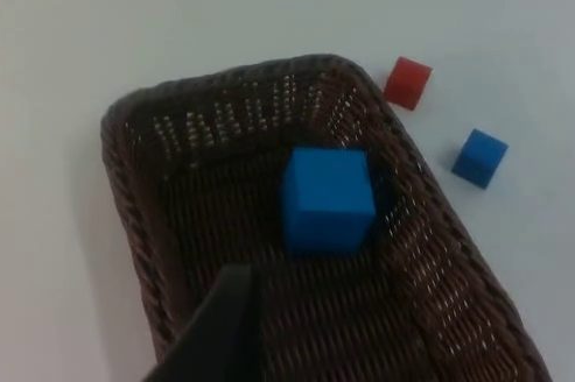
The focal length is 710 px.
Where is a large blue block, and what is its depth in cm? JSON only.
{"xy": [329, 198], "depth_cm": 44.4}
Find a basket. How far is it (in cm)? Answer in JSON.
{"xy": [126, 174], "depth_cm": 44.2}
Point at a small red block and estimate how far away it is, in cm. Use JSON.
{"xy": [407, 83], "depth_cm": 57.6}
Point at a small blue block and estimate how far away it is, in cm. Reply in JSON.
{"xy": [481, 156], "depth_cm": 53.1}
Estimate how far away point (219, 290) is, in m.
0.13
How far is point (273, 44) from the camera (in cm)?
63.3
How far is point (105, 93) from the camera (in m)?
0.57
